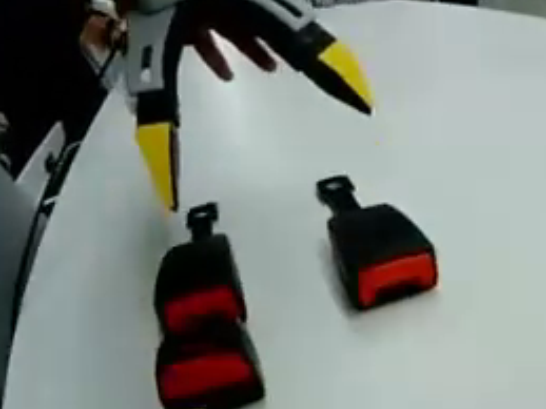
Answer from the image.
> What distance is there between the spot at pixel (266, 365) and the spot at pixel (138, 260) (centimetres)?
They're about 15.4 cm apart.
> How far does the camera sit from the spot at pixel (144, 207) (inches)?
About 15.7 in.
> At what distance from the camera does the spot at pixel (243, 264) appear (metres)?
About 0.295 m.
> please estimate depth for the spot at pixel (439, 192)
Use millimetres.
I'd estimate 319 mm.
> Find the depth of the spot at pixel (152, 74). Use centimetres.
The spot at pixel (152, 74) sits about 25.2 cm away.
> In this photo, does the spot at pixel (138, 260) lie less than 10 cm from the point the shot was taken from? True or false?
false
